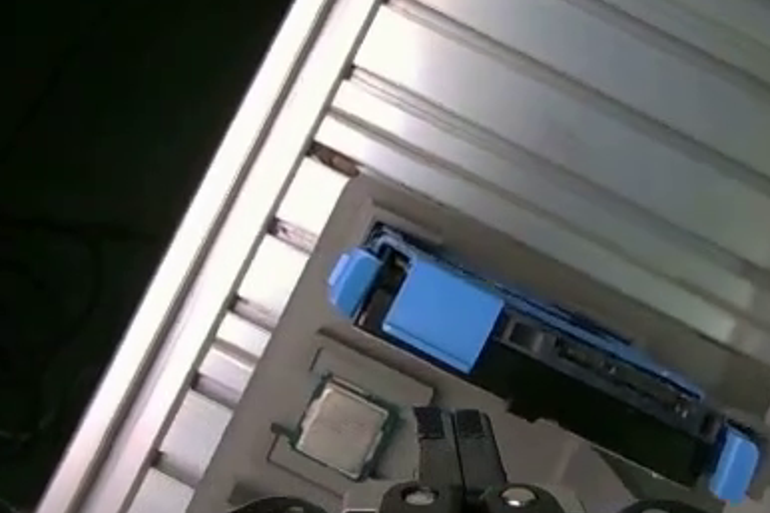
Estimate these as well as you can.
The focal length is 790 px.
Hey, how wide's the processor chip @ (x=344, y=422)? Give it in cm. 3.7 cm.
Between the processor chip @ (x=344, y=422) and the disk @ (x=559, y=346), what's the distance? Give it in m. 0.161 m.
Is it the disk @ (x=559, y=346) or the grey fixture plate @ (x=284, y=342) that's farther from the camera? The grey fixture plate.
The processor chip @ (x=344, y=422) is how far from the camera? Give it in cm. 34.0 cm.
